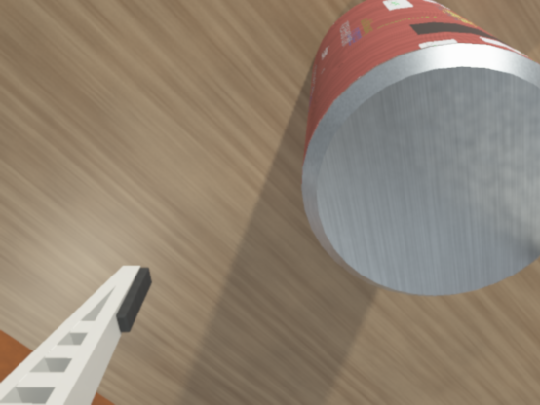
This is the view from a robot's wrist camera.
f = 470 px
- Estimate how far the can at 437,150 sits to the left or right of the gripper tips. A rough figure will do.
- That's 19 mm to the right.
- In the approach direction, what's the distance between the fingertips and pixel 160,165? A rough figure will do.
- Roughly 114 mm.
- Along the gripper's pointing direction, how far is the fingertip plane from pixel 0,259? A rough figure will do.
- Approximately 114 mm.
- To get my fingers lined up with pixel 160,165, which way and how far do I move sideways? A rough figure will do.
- Estimate: 90 mm to the left.
